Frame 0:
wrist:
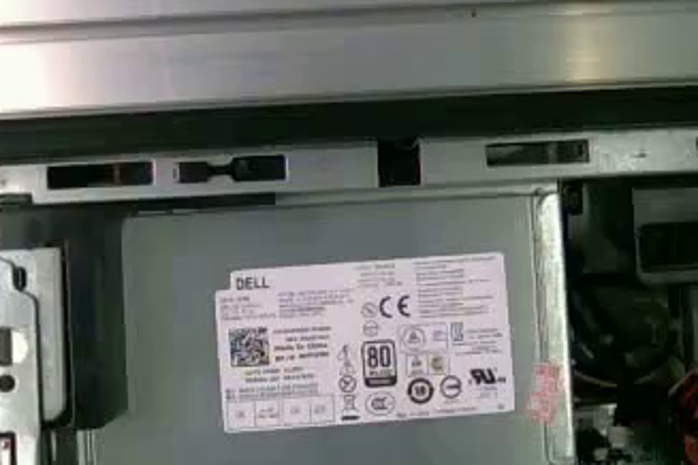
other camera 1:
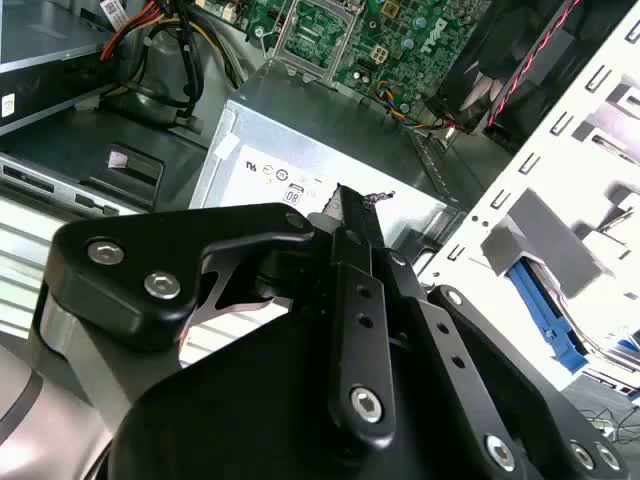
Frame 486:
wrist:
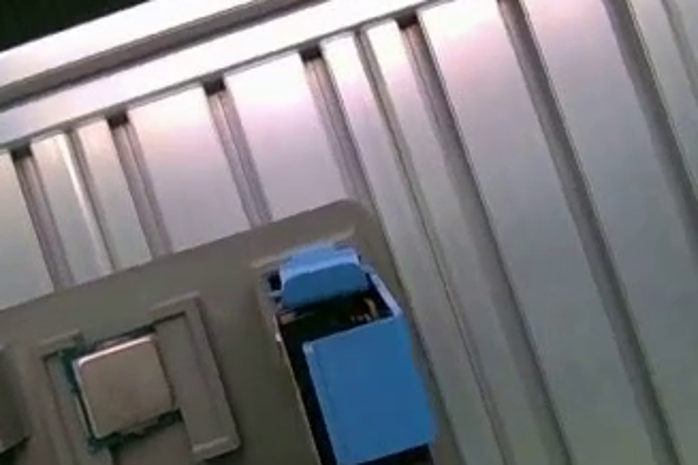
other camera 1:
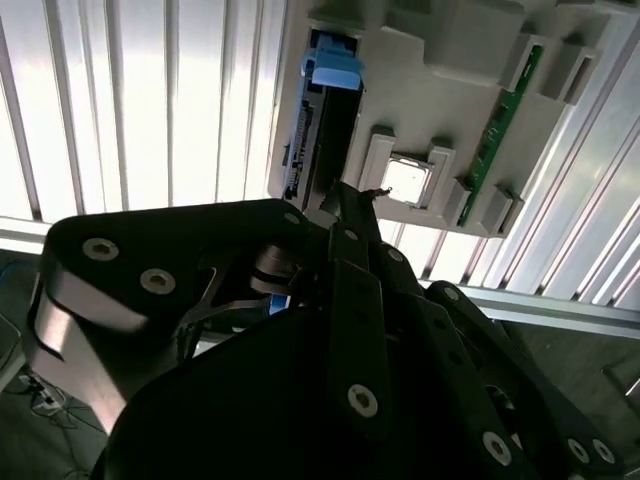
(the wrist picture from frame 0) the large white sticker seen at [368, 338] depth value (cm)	22.2
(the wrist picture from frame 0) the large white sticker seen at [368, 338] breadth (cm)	4.2
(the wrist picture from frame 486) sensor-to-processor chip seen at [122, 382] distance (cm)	30.7
